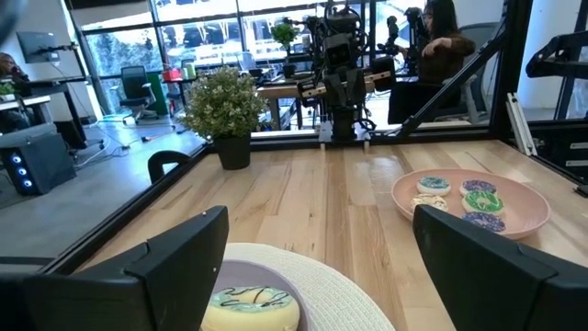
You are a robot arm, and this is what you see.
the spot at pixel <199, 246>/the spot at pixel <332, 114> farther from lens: The spot at pixel <332, 114>
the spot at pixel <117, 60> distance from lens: 4.1 m
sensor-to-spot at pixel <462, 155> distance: 0.6 m
